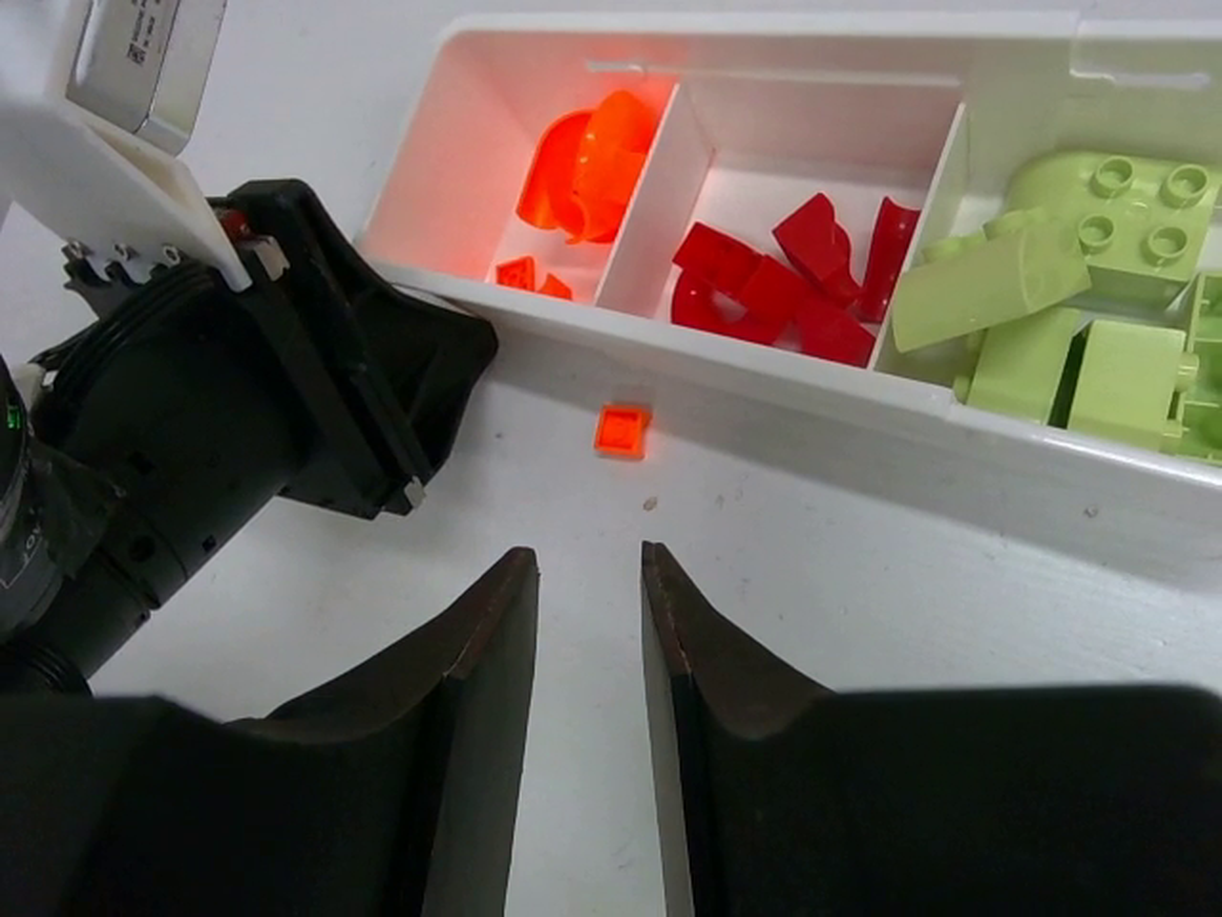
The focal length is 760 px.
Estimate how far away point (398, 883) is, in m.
0.064
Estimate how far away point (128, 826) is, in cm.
3.2
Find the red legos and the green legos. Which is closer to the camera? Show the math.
Red legos: at (783, 279), depth ≈ 21.8 cm
Green legos: at (1068, 287), depth ≈ 17.6 cm
Comparison: 17.6 < 21.8
Closer to the camera: green legos
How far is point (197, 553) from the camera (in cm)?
18.6
